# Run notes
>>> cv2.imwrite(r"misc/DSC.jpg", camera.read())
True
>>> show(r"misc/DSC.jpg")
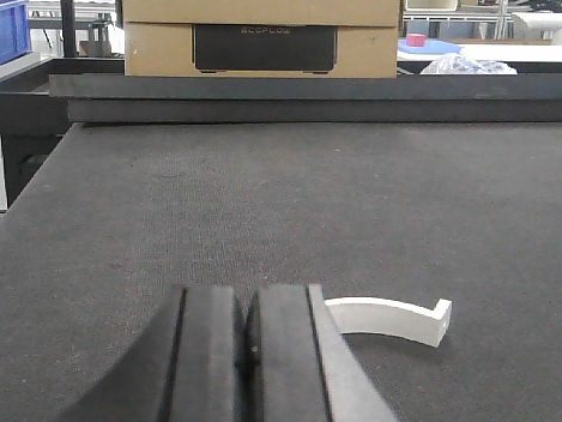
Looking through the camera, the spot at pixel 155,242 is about 54.4 centimeters away.
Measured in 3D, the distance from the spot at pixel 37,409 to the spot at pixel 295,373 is 30.6 centimeters.
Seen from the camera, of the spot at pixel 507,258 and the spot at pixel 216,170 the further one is the spot at pixel 216,170.
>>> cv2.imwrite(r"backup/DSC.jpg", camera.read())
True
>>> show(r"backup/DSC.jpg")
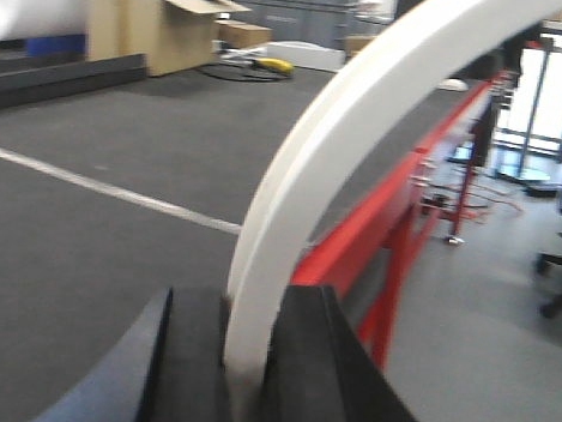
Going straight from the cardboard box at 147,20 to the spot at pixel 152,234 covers 95.5 centimeters.
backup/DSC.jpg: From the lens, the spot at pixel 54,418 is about 8.1 centimeters away.
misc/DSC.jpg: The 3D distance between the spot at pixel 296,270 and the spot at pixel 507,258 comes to 19.0 centimeters.
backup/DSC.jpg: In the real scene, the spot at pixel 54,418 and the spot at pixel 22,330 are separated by 60.6 centimeters, point to point.
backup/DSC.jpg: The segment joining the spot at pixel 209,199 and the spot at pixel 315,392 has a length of 92.3 centimeters.
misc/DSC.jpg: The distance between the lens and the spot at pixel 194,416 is 7.8 centimeters.
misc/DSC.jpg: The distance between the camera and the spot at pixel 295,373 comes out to 8.8 centimeters.
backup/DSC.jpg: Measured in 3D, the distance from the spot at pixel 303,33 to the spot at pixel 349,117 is 240.1 centimeters.
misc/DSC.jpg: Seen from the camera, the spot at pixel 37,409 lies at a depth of 34.4 centimeters.
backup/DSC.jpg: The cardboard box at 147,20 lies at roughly 160.5 centimeters from the camera.
